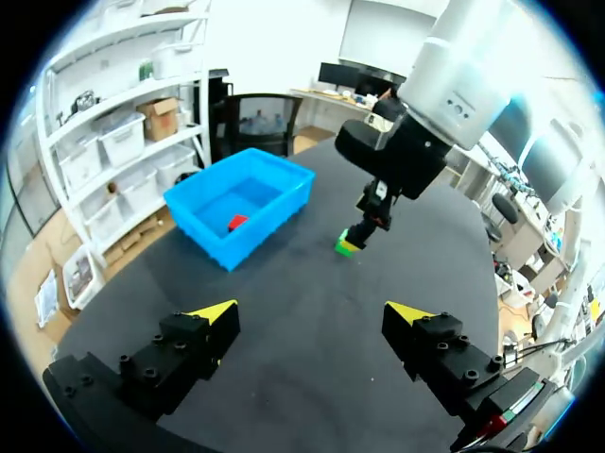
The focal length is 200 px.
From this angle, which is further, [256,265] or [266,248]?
[266,248]

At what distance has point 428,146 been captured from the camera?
0.497 ft

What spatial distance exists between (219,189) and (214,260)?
165mm

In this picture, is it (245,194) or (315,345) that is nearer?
(315,345)

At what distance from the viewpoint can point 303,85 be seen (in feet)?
8.111

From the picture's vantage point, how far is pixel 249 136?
42.04 inches

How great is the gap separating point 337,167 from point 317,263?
353 mm

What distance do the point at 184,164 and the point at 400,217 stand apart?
1.421 metres

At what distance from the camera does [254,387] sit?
16.8 centimetres

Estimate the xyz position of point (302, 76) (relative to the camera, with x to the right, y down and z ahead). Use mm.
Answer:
(-135, -2309, 2329)

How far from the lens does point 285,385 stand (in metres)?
0.177

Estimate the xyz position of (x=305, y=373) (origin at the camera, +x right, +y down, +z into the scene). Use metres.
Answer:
(-0.006, 0.167, 0.191)

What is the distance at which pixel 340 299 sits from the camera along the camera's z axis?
27.1cm

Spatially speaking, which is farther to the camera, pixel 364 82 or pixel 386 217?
pixel 364 82

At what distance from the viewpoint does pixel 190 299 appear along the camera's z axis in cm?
22.6

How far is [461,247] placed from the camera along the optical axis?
41.0 centimetres

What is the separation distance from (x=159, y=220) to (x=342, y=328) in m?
1.517

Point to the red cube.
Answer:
(237, 224)
